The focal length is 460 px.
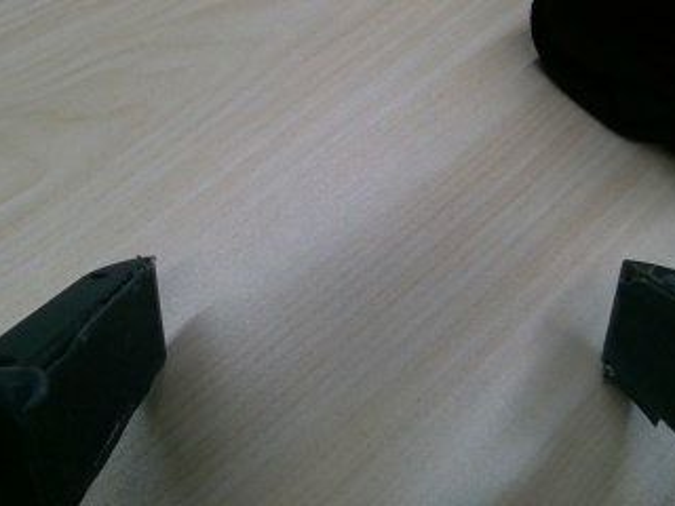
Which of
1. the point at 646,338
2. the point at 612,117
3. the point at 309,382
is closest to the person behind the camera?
the point at 646,338

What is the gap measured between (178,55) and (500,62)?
97 millimetres

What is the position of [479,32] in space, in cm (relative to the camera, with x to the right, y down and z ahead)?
(4.4, -6.8, 14.1)

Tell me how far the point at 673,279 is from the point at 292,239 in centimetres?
7.5

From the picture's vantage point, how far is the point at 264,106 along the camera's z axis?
0.423ft

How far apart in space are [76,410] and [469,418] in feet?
0.228

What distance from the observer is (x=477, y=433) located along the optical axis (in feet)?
0.296

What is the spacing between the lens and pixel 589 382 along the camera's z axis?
0.094m

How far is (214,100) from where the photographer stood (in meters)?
0.130

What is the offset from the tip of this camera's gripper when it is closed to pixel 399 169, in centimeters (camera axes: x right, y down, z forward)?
(0.5, -2.9, 0.5)

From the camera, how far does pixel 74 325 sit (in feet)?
0.210

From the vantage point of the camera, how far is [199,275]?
106 millimetres

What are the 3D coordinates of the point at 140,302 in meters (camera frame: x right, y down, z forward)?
(-0.034, 0.009, 0.079)

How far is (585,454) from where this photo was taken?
88 millimetres

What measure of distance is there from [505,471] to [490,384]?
1.6 cm

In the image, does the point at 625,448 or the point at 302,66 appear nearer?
the point at 625,448

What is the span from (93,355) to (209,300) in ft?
0.126

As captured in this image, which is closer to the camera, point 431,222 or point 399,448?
point 399,448

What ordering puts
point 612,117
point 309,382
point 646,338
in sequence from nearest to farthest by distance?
point 646,338
point 309,382
point 612,117

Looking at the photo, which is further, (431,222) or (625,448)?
(431,222)

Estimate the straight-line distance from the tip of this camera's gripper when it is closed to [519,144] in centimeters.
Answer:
5.3

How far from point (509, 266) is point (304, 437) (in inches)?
2.33

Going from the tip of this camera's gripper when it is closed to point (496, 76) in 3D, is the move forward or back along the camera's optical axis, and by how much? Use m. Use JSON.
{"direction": "forward", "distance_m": 0.019}

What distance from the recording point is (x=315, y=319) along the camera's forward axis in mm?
101

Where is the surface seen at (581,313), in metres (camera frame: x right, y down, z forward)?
(0.054, 0.013, 0.100)

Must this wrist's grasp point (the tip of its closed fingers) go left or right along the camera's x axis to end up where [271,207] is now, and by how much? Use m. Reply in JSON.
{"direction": "left", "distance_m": 0.027}

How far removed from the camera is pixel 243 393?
94 millimetres
